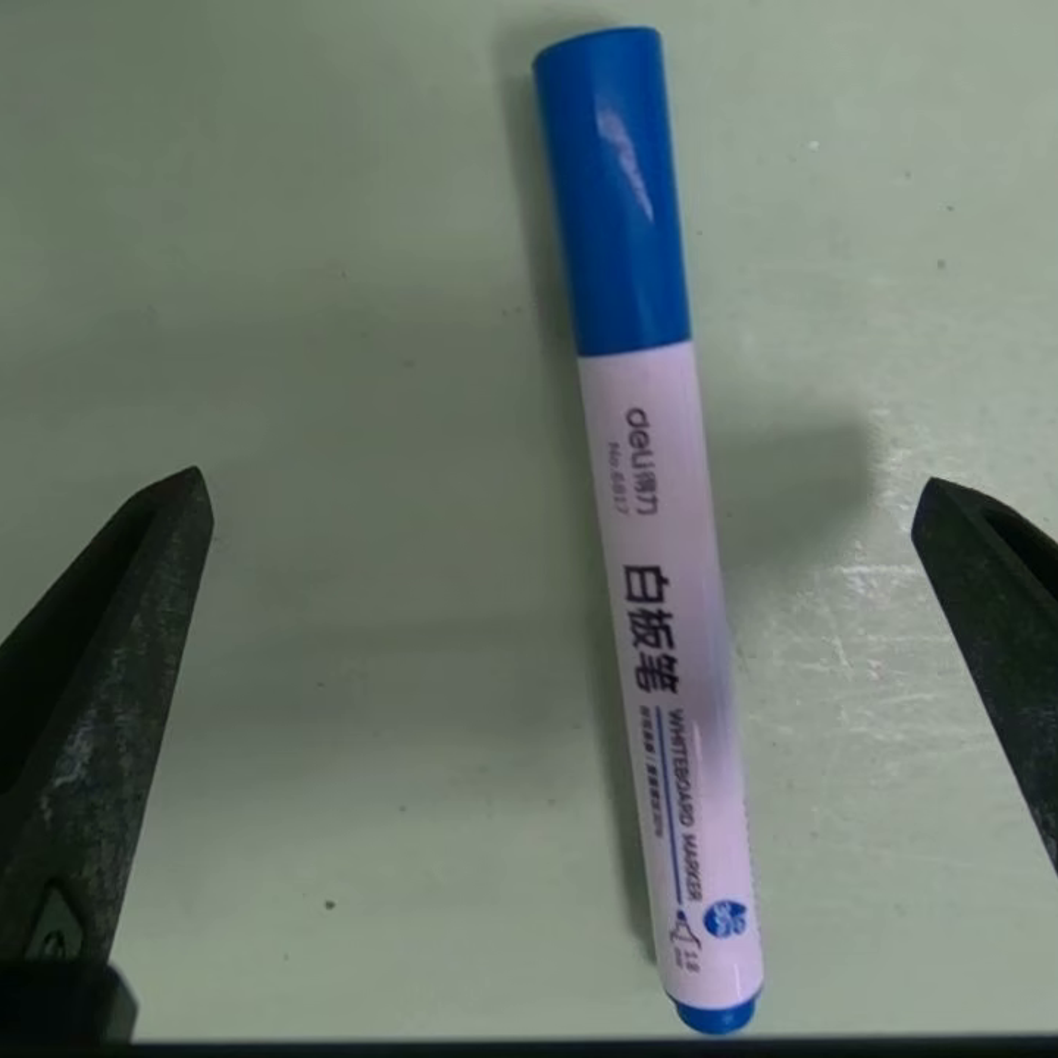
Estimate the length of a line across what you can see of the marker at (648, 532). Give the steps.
Physical span ≈ 1.5 cm
Opposite edges: (601, 538), (714, 525)
Apparent span = √((714 − 601)² + (538 − 525)²) = 114 px
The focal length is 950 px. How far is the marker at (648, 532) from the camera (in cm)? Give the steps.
Distance = focal length × physical span ÷ apparent span = 950 × 1.5 ÷ 114 = 12.5 cm
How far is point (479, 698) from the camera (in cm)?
15.1
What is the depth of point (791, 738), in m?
0.153
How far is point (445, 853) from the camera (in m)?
0.158
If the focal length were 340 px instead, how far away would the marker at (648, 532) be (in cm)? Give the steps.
Distance = focal length × physical span ÷ apparent span = 340 × 1.5 ÷ 114 = 4.5 cm
